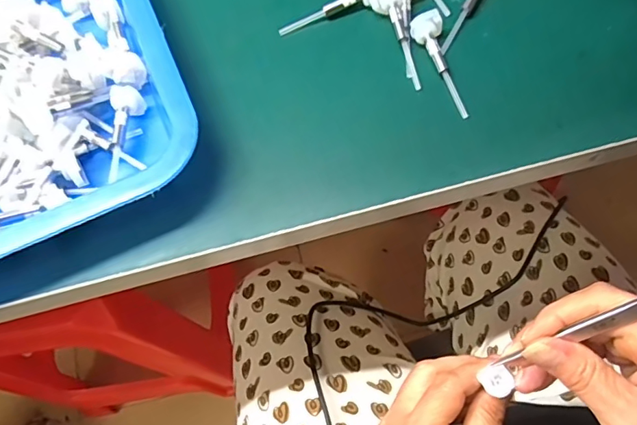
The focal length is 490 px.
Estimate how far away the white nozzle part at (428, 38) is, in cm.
28.5
